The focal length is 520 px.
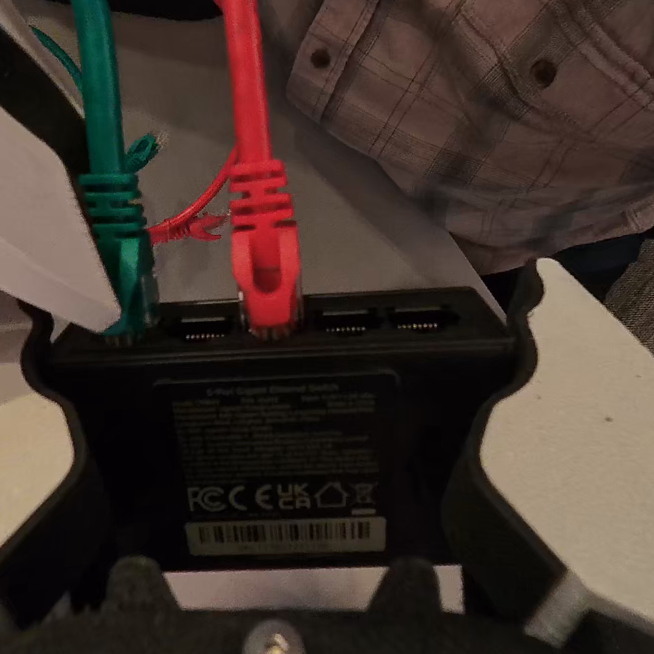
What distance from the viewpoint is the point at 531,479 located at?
0.243 feet

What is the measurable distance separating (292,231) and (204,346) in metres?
0.026

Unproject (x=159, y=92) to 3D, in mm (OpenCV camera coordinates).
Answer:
(-125, -174, 363)

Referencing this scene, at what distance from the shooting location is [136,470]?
9.9 cm

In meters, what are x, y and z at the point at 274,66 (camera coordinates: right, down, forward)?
(-0.043, -0.205, 0.392)

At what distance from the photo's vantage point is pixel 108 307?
0.079 metres

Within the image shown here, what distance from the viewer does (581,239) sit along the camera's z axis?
482 mm

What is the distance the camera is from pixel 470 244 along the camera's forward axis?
0.471 metres

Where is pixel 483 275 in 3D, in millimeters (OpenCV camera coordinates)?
(148, -53, 521)

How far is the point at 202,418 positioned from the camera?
0.312 ft

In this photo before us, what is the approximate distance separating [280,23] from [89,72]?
0.297 metres

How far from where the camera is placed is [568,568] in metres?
0.064

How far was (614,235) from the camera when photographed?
491mm

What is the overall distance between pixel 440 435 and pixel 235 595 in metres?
0.359

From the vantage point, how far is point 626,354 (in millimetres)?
96
